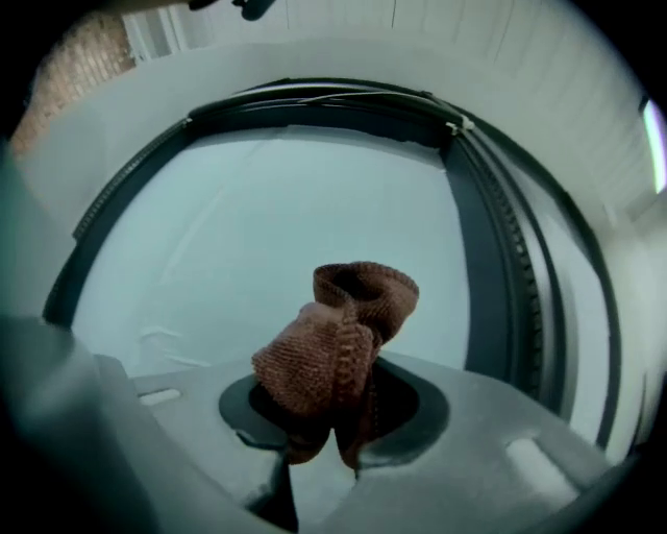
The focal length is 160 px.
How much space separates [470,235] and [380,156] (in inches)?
9.11

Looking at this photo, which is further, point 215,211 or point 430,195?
point 430,195

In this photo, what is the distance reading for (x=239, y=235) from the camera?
0.616ft

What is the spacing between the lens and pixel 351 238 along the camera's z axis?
190 millimetres

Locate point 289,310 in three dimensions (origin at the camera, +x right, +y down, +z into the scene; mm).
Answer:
(-45, 43, 150)

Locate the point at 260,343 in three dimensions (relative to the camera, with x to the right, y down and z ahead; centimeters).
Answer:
(-7.1, 7.4, 13.5)

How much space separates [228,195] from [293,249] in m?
0.169

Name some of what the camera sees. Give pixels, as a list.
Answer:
- glass (291, 208)
- cloth (340, 344)

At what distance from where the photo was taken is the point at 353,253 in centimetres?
18.1

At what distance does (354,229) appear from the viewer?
0.642 feet

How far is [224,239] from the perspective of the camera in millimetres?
185

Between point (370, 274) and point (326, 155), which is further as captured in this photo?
point (326, 155)

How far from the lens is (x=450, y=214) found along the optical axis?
0.219 m

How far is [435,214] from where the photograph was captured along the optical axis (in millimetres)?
216

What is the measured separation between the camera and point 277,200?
21.6 centimetres

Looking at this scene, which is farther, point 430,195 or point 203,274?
point 430,195

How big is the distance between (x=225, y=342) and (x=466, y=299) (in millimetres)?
276

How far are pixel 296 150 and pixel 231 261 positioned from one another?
0.269 metres
